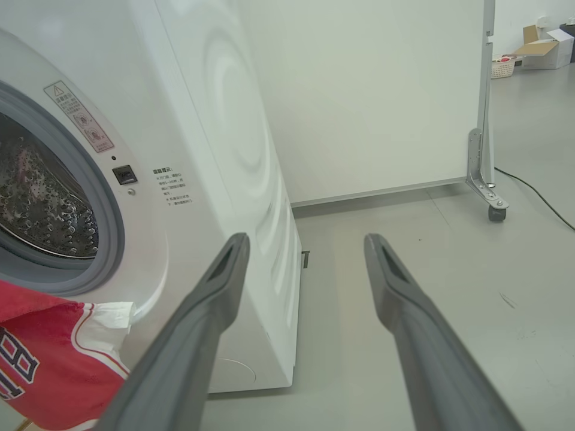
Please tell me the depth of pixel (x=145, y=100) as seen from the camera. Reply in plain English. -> 29.3 cm.
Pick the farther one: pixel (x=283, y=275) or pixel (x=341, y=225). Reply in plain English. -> Pixel (x=341, y=225) is deeper.
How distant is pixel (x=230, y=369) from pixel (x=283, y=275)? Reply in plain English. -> Estimated: 20.4 cm.
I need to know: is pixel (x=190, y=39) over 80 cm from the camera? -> No.
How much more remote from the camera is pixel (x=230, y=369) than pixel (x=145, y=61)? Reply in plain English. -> By about 21.7 cm.
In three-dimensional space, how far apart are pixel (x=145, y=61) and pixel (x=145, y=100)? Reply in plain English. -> Straight line: 3.4 cm.
